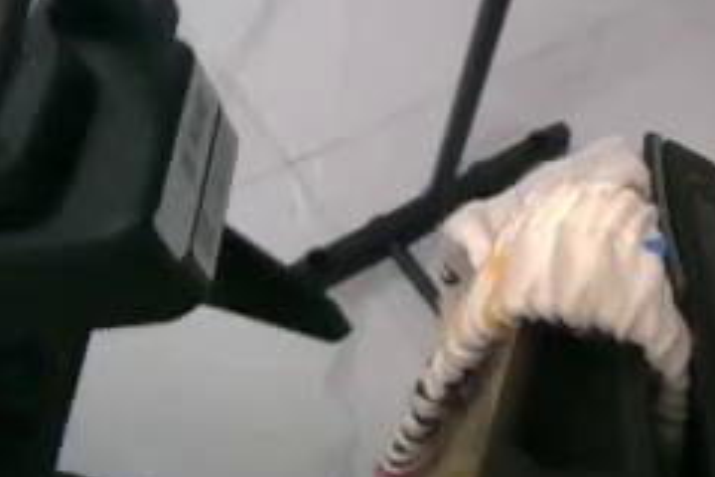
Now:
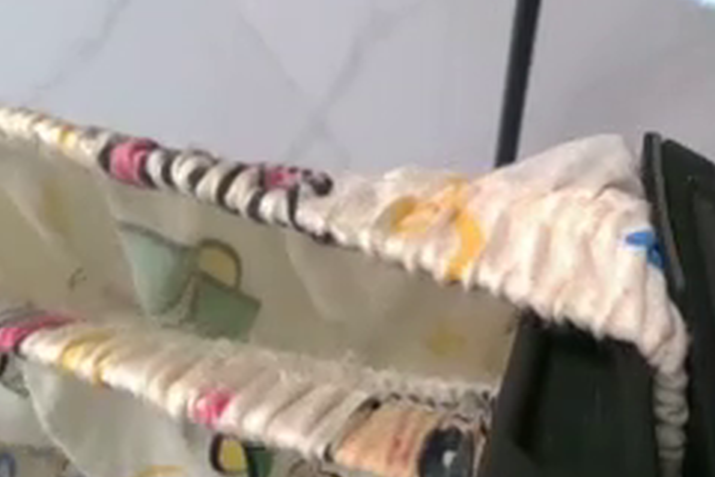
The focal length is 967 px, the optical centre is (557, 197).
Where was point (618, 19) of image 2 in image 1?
out of view
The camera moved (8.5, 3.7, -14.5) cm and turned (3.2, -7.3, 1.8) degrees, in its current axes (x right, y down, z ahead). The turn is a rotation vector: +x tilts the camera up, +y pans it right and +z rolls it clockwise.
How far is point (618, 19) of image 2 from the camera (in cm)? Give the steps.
Match in image 1: out of view, so can't triangulate
Estimated depth: about 147.0 cm
